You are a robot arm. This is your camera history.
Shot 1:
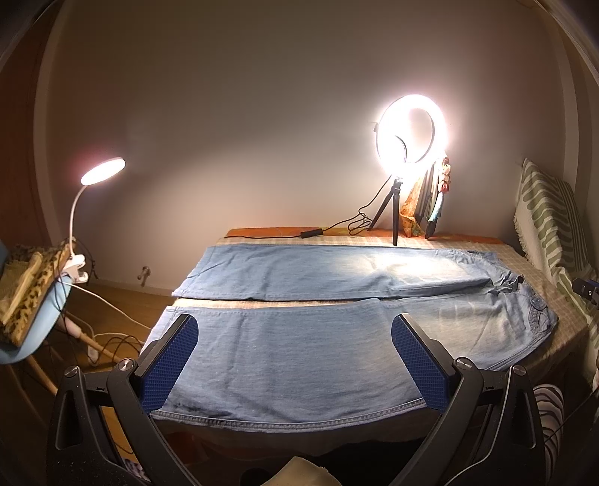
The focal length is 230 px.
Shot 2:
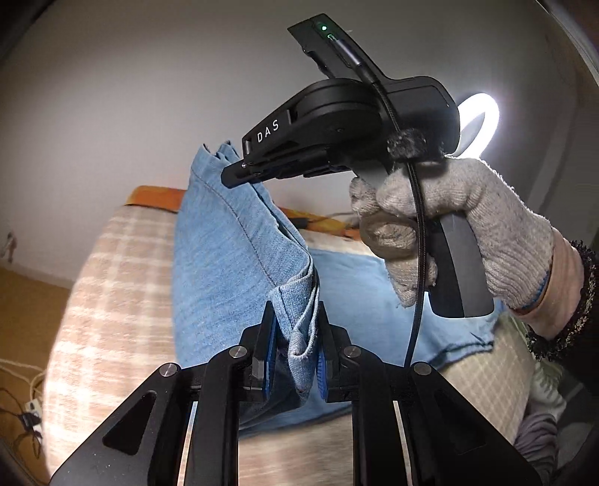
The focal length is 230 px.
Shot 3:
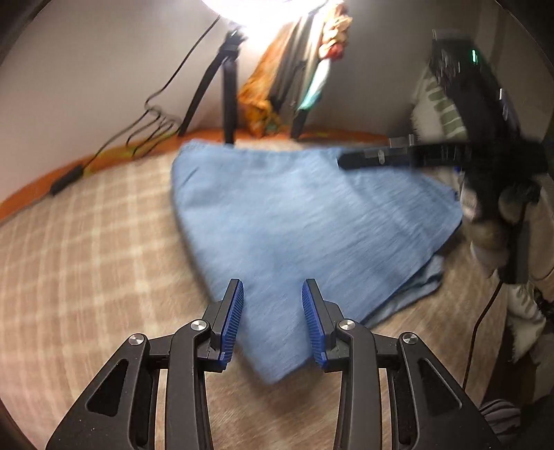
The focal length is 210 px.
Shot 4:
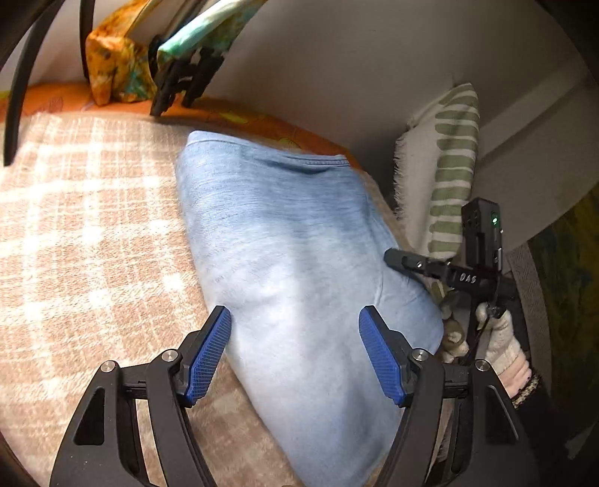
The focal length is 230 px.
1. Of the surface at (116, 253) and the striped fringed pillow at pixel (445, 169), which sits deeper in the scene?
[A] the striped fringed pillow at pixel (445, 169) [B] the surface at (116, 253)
[A]
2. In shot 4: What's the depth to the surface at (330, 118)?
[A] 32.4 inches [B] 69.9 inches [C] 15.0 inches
[C]
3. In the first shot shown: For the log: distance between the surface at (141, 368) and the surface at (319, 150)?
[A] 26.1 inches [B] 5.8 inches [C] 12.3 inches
[A]
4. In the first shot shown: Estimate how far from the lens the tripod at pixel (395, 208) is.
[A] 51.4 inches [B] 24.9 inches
[B]
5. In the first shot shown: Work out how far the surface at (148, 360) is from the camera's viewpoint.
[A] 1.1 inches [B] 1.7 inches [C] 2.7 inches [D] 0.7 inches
[C]
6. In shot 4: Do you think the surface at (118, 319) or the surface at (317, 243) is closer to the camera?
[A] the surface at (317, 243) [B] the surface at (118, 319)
[B]
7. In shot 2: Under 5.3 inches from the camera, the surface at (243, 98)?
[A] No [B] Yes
[A]
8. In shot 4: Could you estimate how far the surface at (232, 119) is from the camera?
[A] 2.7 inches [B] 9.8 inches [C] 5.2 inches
[B]
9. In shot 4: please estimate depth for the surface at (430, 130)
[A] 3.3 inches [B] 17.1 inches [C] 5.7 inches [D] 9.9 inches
[B]
